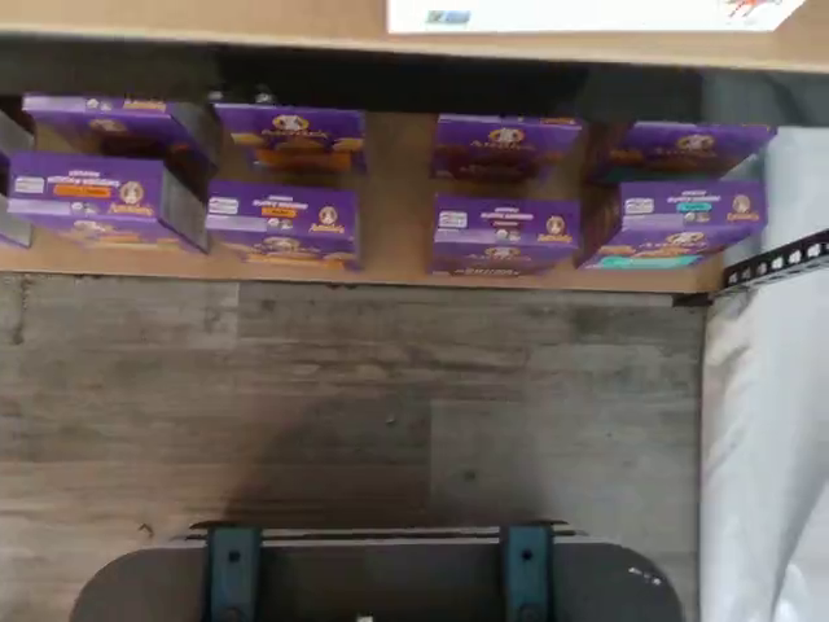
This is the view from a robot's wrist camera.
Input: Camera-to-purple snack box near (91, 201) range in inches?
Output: 28.6
